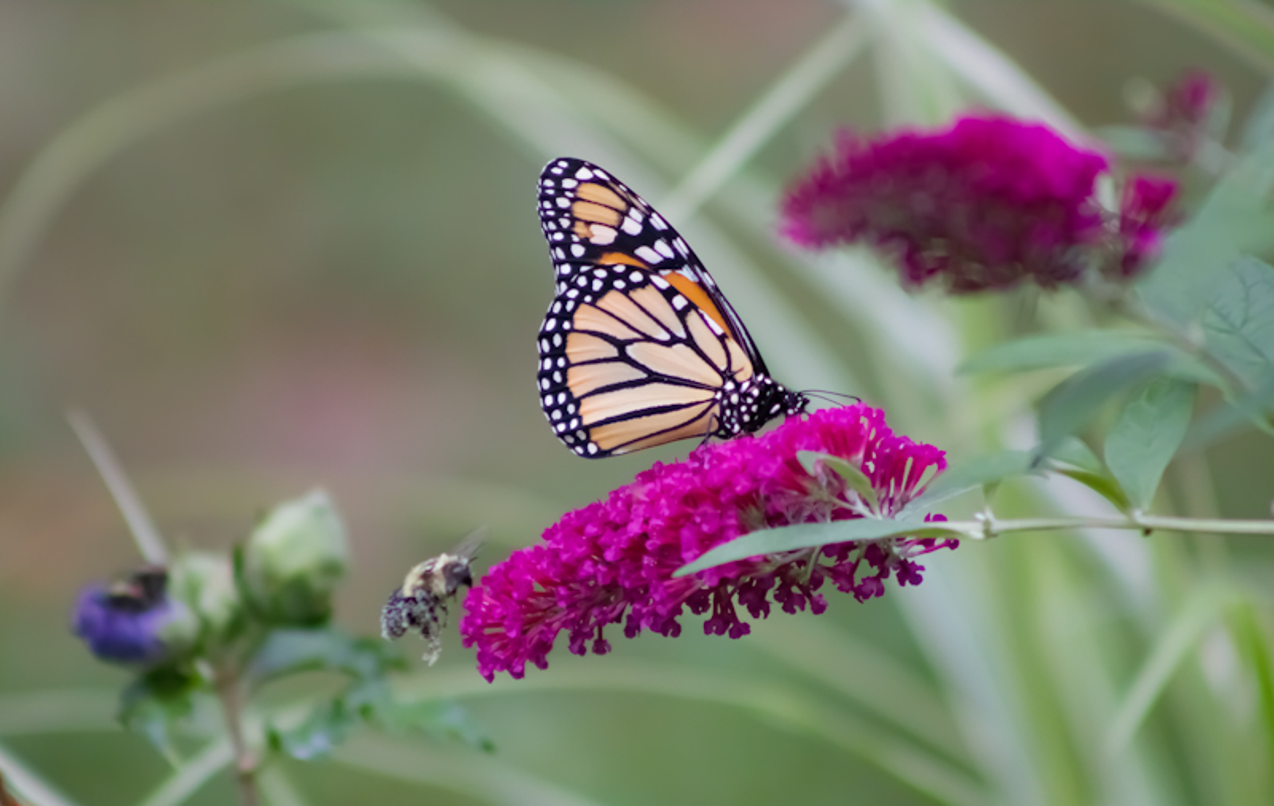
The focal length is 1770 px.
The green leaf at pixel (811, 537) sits 291 mm from the camera.
